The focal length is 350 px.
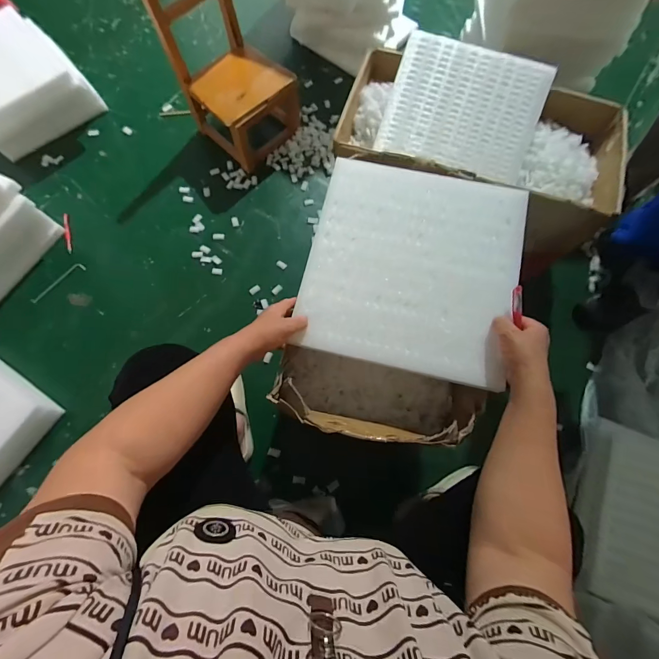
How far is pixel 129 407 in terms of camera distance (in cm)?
38.9

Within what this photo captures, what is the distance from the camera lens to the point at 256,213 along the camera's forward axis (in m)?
1.079

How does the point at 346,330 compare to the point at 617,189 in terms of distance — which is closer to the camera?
the point at 346,330

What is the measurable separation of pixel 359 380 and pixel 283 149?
84.5cm

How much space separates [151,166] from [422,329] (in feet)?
3.432

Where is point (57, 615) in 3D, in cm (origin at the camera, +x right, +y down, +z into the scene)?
(-14.0, 14.7, 18.1)

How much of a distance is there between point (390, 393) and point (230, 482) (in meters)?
0.318

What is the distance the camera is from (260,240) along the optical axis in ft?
3.450

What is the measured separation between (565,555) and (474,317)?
0.992 ft

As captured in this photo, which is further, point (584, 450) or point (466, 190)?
point (584, 450)

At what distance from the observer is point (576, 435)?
0.898m

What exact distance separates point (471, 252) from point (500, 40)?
2.833 feet

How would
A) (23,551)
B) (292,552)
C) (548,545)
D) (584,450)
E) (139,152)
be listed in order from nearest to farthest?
1. (23,551)
2. (292,552)
3. (548,545)
4. (584,450)
5. (139,152)

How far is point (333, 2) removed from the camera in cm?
112.9

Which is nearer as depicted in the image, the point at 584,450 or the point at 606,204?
the point at 606,204

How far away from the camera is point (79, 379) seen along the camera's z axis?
910 millimetres

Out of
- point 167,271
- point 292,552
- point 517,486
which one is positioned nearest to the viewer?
point 292,552

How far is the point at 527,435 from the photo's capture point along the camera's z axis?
0.419 metres

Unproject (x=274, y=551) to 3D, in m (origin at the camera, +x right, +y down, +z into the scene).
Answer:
(-0.046, 0.186, 0.294)

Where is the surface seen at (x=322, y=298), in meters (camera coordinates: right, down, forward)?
(-0.010, -0.050, 0.556)

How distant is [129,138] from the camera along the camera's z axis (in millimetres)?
1135

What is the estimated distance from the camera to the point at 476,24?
1190 mm

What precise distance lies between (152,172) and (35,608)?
119.9 centimetres
